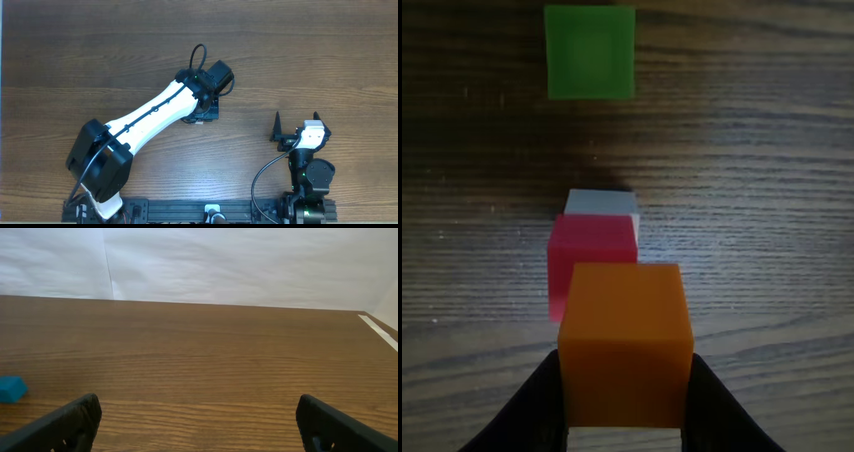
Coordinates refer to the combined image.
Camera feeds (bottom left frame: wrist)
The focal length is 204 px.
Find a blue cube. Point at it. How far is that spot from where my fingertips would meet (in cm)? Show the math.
Where the fingertips would meet: at (198, 404), depth ~ 9.9 cm
Blue cube: at (11, 388), depth ~ 28.7 cm
Forward = object depth - fingertip depth = 28.7 - 9.9 = 18.8 cm
Right of the fingertips ~ -26.5 cm
Down from the fingertips ~ 3.6 cm
Total distance = sqrt(forward**2 + right**2 + down**2) = sqrt(18.8**2 + (-26.5)**2 + 3.6**2) = 32.7 cm
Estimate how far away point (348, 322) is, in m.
0.587
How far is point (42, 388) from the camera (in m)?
0.322
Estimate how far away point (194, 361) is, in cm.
39.9
